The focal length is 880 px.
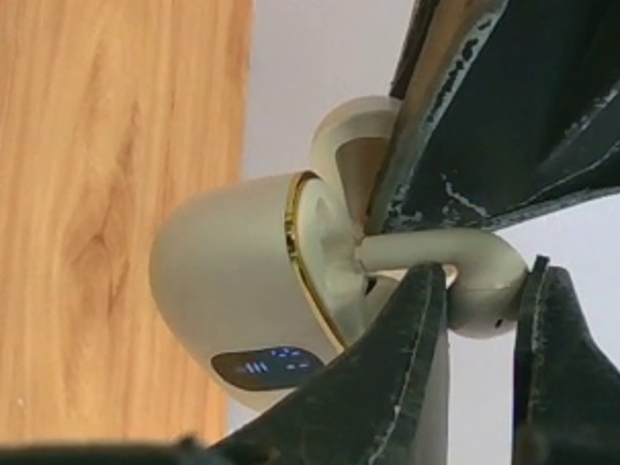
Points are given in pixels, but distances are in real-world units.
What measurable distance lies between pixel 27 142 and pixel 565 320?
0.432 meters

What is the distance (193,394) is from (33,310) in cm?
16.1

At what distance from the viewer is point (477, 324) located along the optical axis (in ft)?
0.370

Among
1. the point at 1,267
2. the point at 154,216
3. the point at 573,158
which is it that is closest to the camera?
the point at 573,158

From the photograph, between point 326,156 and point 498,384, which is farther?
point 326,156

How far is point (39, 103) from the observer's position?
507 millimetres

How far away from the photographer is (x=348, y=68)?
0.668 meters

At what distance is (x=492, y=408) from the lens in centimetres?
8.6

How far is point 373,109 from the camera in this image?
0.477ft

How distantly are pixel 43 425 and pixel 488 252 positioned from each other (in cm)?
41.8

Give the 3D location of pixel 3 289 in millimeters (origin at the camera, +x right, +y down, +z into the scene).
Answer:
(-148, 28, 486)

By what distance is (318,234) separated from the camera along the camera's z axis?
0.147 meters

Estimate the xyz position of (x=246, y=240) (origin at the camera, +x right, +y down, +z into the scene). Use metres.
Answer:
(-0.009, 0.001, 0.143)

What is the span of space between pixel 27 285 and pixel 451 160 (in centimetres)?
40.1

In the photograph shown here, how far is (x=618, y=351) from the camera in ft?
1.850

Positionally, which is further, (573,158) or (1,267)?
(1,267)

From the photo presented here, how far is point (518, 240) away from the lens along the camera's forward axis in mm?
603

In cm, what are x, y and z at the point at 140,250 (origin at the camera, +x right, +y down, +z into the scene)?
(-10.0, 1.0, 58.3)

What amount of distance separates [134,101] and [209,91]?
89 mm

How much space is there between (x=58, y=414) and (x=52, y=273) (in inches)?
3.03

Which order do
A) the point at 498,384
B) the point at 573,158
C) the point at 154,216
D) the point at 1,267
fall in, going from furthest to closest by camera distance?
the point at 154,216
the point at 1,267
the point at 573,158
the point at 498,384

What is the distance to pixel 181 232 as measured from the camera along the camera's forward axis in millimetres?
148

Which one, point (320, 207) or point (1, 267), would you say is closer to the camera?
point (320, 207)
